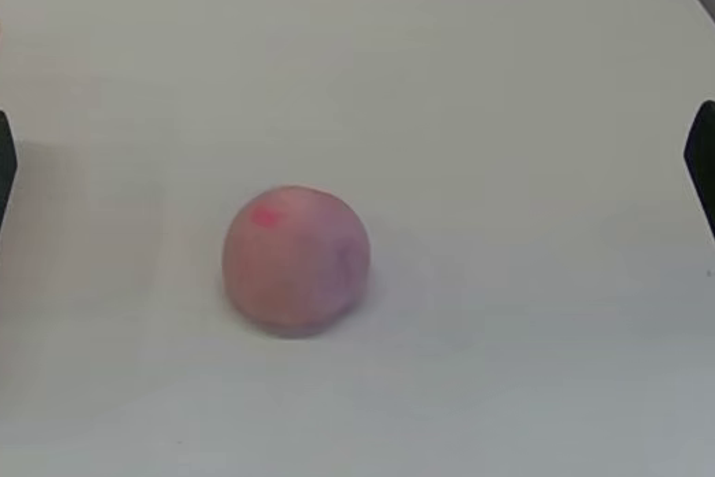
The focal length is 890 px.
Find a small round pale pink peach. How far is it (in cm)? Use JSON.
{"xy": [293, 259], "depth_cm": 32.9}
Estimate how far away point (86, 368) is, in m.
0.34
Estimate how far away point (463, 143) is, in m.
0.45
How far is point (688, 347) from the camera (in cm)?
34.3
